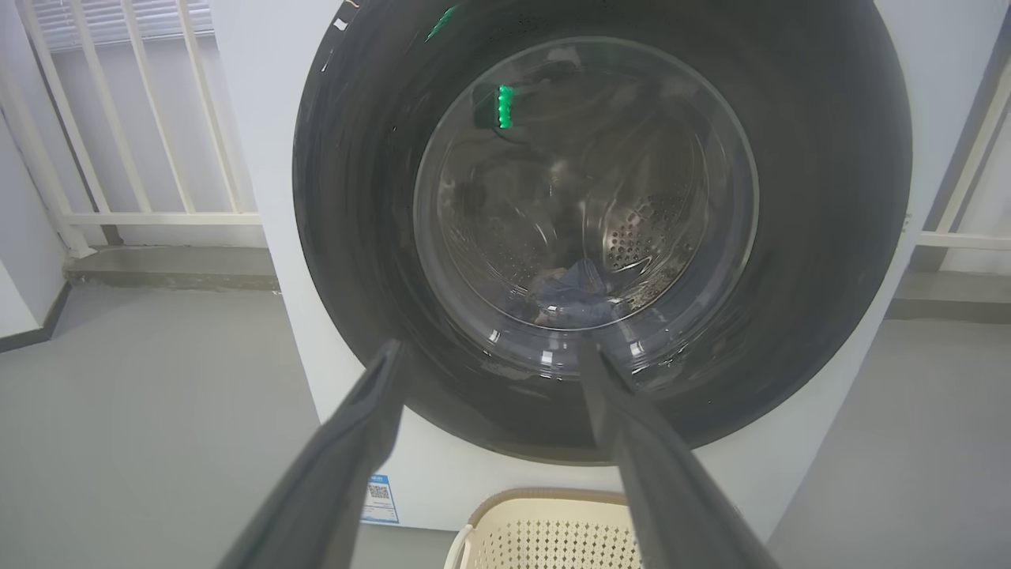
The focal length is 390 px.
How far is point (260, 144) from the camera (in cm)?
30.9
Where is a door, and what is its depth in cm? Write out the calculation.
Pixel: (828, 198)
Endpoints: (299, 231), (900, 231)
Size in pixels = 900 - 299 = 601 px
Physical size ≈ 45.9 cm
Depth = focal length × physical size / size in pixels = 390 × 45.9 / 601 = 29.8 cm
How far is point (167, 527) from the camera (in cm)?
54.8
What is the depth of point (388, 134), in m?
0.311
